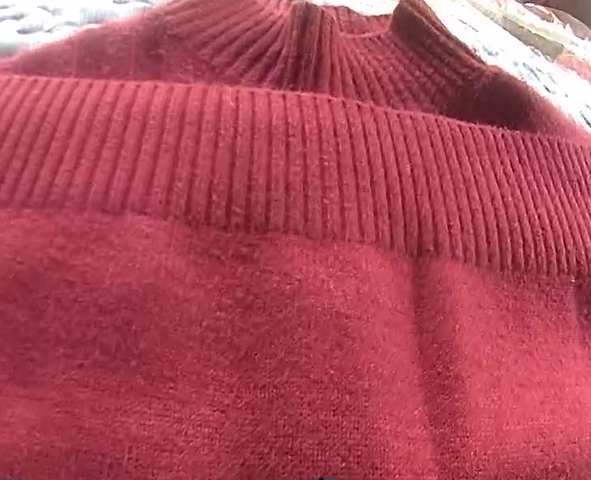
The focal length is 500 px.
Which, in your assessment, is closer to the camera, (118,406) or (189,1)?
(118,406)

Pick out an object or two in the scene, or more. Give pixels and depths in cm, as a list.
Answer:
- red sweater [171,355]: 14.0 cm

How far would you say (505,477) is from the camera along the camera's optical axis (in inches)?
5.67

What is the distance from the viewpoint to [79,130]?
0.566 ft

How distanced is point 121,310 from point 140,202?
41mm

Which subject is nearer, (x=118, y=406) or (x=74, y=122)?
(x=118, y=406)

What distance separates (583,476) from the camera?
0.496 ft

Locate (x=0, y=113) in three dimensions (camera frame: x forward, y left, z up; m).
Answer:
(0.171, 0.114, 0.058)

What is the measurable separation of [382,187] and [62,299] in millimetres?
122

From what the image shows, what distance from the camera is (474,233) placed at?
7.56 inches

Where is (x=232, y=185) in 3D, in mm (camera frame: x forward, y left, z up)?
(173, 21, 19)

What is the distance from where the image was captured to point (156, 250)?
154mm

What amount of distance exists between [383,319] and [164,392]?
76 mm

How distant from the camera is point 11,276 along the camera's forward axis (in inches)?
5.50

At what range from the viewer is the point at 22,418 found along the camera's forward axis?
0.118 meters

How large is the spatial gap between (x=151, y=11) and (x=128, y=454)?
19.7cm

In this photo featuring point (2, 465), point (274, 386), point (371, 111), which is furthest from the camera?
point (371, 111)

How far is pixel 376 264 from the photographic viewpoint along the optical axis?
173 mm
